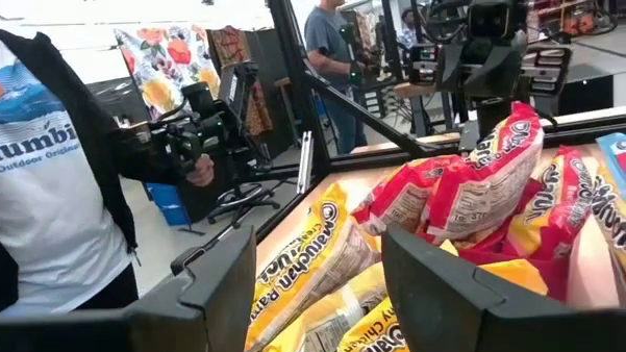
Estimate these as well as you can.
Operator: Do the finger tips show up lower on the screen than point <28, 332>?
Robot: No.
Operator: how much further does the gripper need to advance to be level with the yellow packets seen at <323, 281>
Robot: 8 cm along the approach axis.
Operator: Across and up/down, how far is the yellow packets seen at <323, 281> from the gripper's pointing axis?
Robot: The gripper should go 1 cm right and 7 cm down.
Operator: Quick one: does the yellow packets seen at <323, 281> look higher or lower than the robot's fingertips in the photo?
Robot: The yellow packets seen at <323, 281> is lower in the photo.
